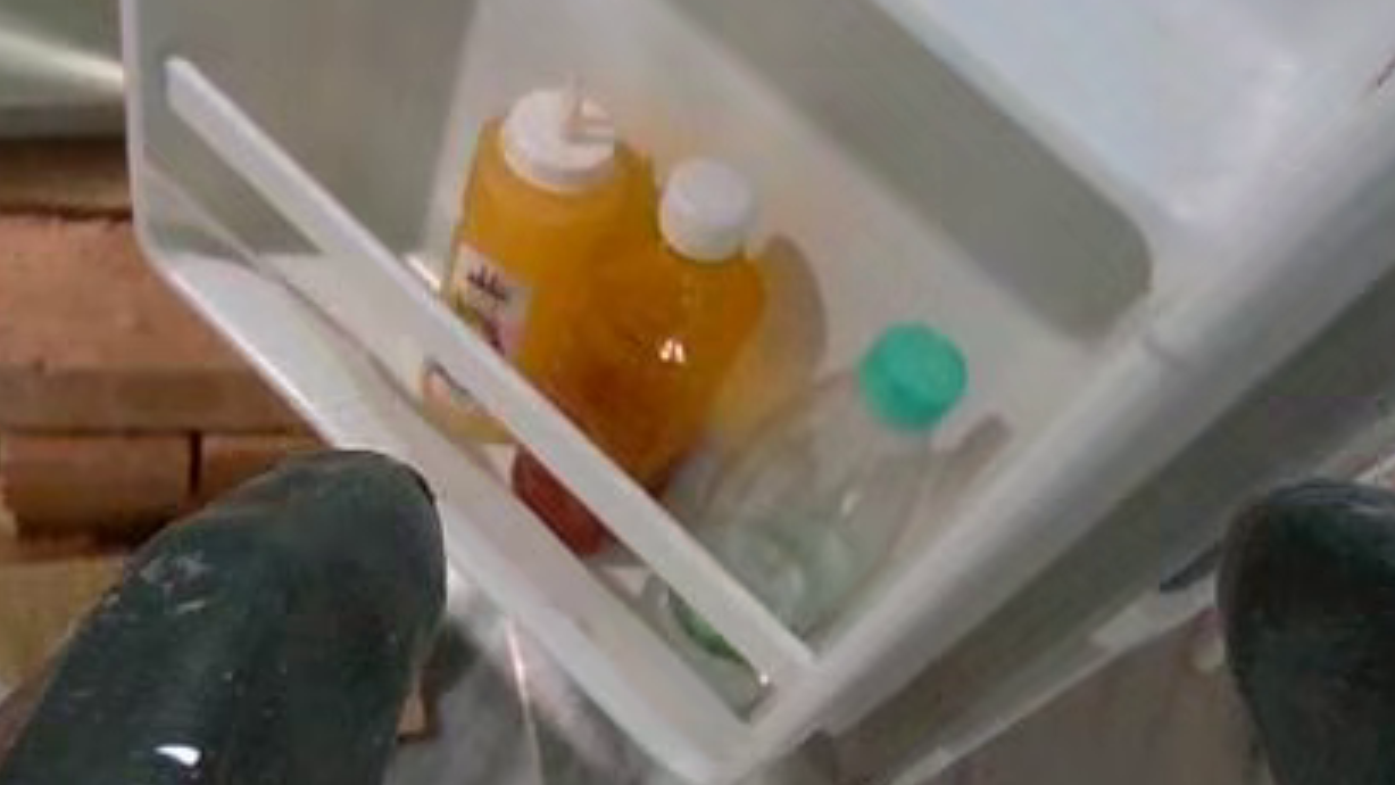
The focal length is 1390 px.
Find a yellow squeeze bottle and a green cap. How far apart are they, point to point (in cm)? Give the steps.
Yellow squeeze bottle: at (554, 186), depth ~ 46.0 cm
Green cap: at (915, 366), depth ~ 38.5 cm
Gap across the image ~ 12.7 cm
Depth gap = 46.0 - 38.5 = 7.5 cm
Total distance = sqrt(gap across the image**2 + depth gap**2) = sqrt(12.7**2 + 7.5**2) = 14.7 cm
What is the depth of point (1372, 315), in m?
0.264
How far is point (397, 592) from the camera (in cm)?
9.2
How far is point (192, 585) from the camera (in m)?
0.071
